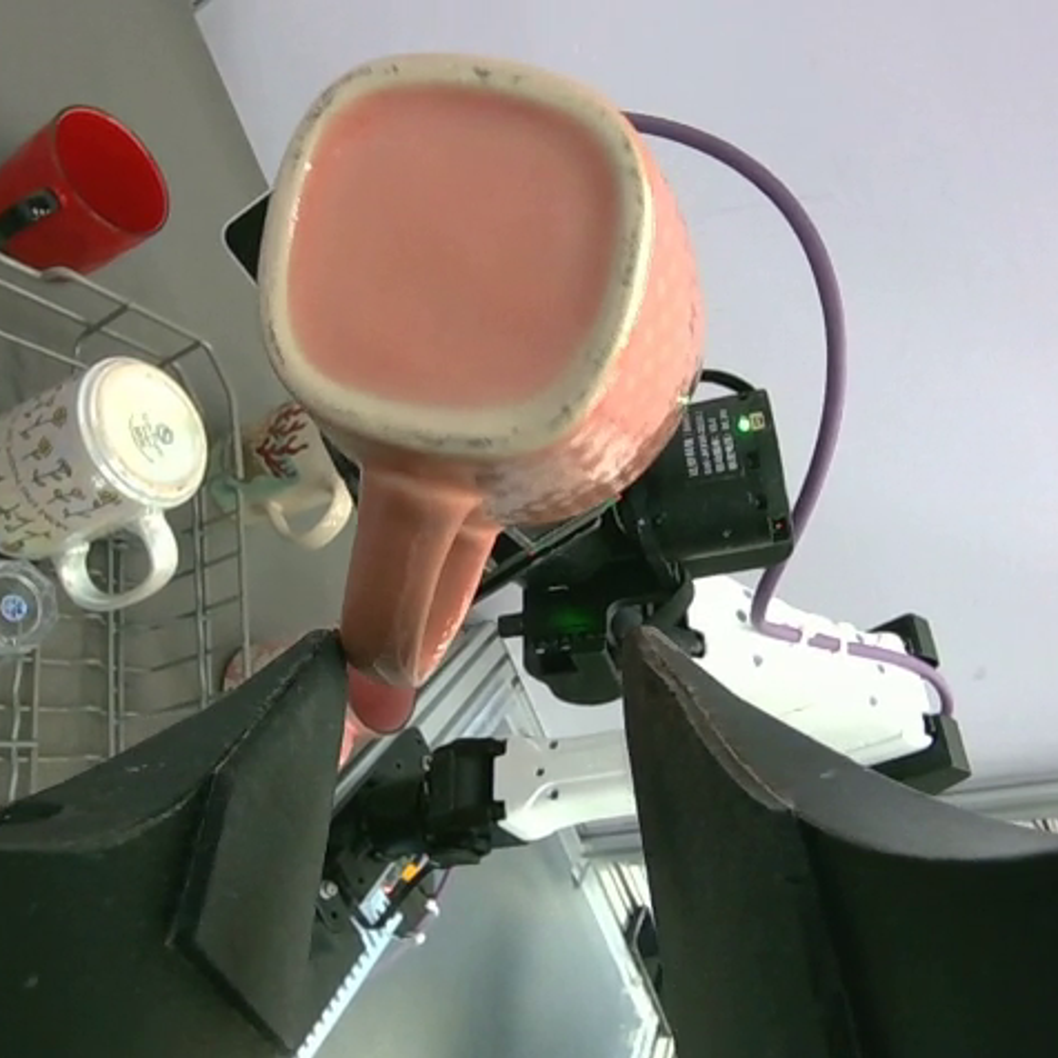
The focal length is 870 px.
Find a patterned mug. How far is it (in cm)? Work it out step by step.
Position in the image: (81, 465)
Endpoints: (43, 394), (148, 595)
Size in the image = sqrt((148 - 43)^2 + (595 - 394)^2) = 227 px
Real size ≈ 12.2 cm
Depth = focal length * real size / size in the image = 870 * 12.2 / 227 = 46.8 cm
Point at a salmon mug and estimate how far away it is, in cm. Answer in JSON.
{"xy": [481, 298], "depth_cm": 9.9}
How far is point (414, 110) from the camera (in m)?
0.097
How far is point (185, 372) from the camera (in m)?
0.688
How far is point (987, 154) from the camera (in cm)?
66.4
